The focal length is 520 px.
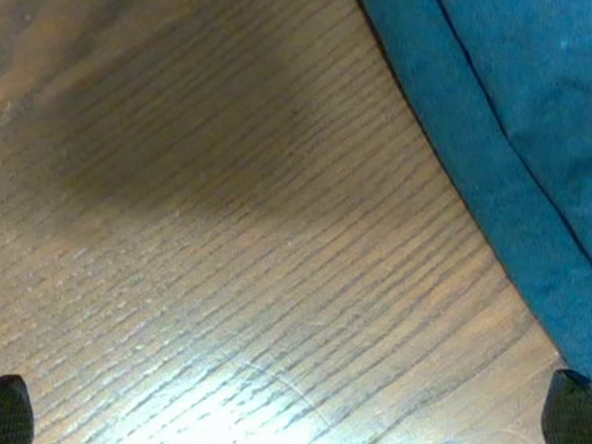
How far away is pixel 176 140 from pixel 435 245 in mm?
99

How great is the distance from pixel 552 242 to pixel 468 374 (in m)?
0.056

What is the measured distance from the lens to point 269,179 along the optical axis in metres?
0.182

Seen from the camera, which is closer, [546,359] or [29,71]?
[29,71]

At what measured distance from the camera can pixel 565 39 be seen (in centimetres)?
18.3

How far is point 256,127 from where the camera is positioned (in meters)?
0.181

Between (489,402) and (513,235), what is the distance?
0.062m

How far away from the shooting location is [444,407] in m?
0.191

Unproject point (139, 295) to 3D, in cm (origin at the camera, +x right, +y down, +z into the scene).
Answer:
(-5.4, 2.5, 17.7)

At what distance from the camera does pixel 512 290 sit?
19.3 cm

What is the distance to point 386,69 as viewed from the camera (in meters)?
0.186

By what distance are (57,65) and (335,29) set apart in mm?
96

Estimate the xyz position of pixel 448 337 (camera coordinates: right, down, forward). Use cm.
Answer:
(5.5, 4.2, 19.0)

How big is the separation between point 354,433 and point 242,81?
0.430 feet

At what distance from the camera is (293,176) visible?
0.183m

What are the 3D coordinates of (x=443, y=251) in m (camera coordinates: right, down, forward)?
(0.053, 0.011, 0.189)

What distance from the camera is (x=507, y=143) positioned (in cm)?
18.5

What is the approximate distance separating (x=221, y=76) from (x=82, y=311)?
0.093m

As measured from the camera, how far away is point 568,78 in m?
0.184
